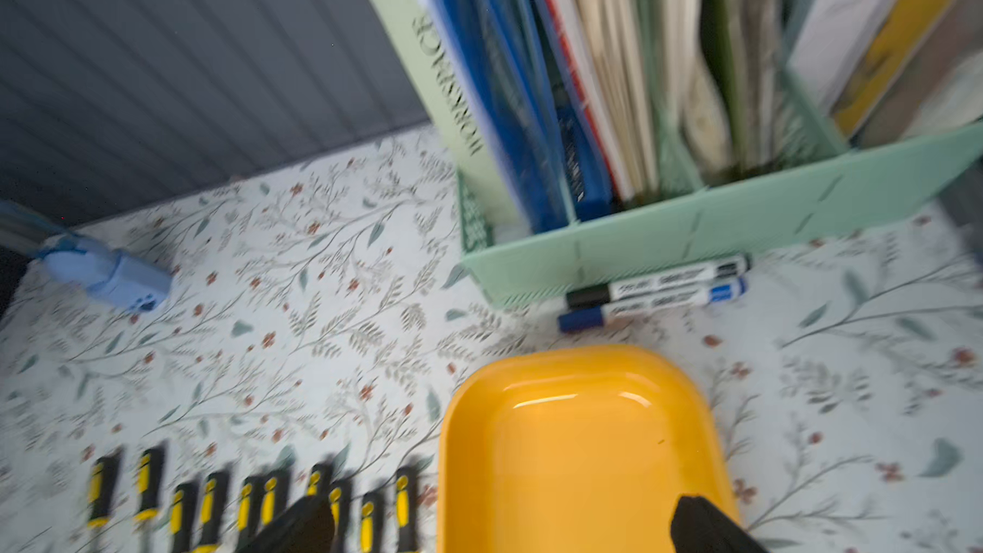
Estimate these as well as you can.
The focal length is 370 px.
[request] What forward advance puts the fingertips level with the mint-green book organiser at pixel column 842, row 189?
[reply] 18.0 cm
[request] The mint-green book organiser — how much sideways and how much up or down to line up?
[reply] Right by 21.5 cm, then up by 4.6 cm
